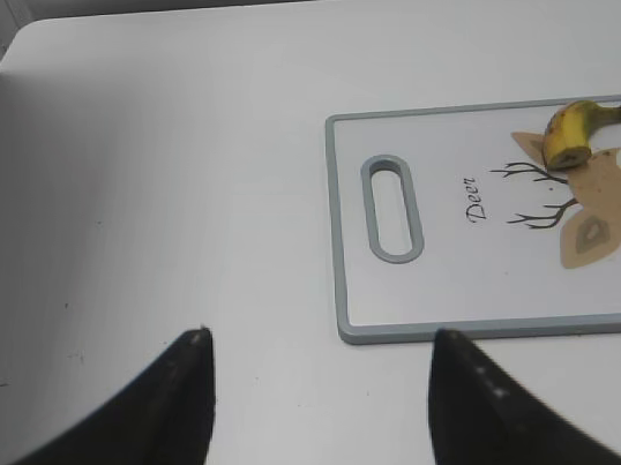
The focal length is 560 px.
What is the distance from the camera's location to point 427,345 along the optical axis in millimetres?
375

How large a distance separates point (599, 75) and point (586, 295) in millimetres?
257

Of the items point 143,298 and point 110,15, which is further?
point 110,15

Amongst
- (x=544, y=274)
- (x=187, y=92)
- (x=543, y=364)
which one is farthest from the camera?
(x=187, y=92)

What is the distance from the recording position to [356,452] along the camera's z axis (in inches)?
13.18

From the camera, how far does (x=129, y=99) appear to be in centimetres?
56.3

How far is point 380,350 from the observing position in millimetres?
374

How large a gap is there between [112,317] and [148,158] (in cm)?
16.2

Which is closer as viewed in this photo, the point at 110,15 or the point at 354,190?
the point at 354,190

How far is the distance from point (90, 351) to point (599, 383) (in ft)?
1.078

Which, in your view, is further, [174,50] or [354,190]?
[174,50]

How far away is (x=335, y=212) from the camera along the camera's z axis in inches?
17.62

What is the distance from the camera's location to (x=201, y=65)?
1.939ft

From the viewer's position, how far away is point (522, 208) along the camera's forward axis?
43.3 centimetres

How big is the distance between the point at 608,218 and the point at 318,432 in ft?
0.866

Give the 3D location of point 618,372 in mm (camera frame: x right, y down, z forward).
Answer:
(190, 86, 354)

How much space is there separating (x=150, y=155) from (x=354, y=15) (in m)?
0.287

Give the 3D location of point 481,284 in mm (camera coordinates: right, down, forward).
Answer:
(119, 36, 394)

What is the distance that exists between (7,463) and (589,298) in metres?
0.382

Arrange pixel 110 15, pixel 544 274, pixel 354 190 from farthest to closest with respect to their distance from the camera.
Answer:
pixel 110 15 → pixel 354 190 → pixel 544 274

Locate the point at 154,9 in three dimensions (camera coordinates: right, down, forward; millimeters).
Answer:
(-194, -276, 701)

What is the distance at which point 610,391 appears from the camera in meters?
0.348

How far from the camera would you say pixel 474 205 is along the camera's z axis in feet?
1.439
